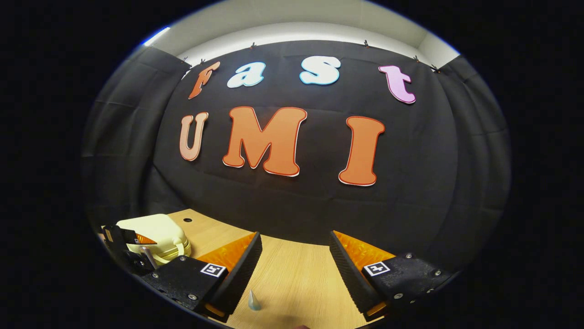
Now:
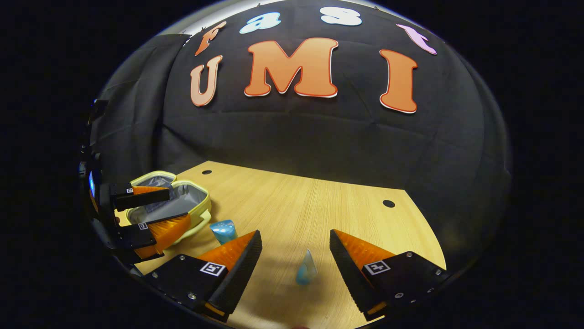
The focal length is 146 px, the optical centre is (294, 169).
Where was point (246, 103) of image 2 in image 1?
[224, 170]
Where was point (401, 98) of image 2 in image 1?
[360, 173]
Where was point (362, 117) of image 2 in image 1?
[321, 192]
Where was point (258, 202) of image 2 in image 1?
hidden
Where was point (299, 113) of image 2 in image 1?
[266, 186]
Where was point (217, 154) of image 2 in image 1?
[198, 205]
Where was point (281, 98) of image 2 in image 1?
[252, 171]
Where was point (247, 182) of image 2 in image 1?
[220, 237]
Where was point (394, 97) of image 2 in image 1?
[353, 173]
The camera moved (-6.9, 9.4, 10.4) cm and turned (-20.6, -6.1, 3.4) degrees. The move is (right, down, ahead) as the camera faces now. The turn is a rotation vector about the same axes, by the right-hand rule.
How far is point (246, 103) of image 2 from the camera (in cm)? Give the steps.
Match in image 1: (224, 170)
Lens distortion: too large to triangulate
Depth by eye ≈ 50.5 cm
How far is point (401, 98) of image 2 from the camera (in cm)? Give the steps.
Match in image 1: (360, 173)
Lens distortion: too large to triangulate
Depth by eye ≈ 34.2 cm
